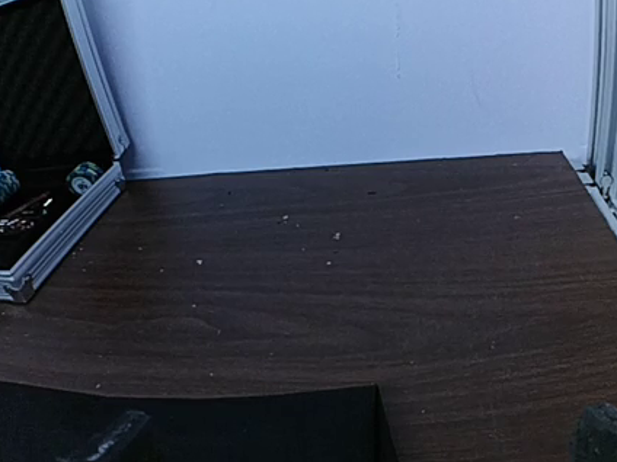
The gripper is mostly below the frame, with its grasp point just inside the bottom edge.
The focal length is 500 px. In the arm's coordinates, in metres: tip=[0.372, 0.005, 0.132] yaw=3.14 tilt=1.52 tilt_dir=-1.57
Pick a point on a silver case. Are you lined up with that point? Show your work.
Silver case: pixel (15, 285)
Spot straight below the gripper: below the picture
Error right in the picture ≈ -0.295 m
Error up in the picture ≈ 0.198 m
Picture right, in the arm's axes = (cos(yaw), sin(yaw)) = (cos(3.14), sin(3.14)) = (-1.000, 0.002)
Picture up, in the arm's axes = (-sin(yaw), cos(yaw)) = (-0.002, -1.000)
Move = error right × picture right + error up × picture up = -0.295 × (-1.000, 0.002) + 0.198 × (-0.002, -1.000) = (0.295, -0.199) m
Target = tip + move = (0.372, 0.005) + (0.295, -0.199) = (0.667, -0.194) m
Length of the move = √(0.295² + (-0.199)²) = 0.356 m
Lined up (within 0.02 m)? 0.356 ≥ 0.02, so no
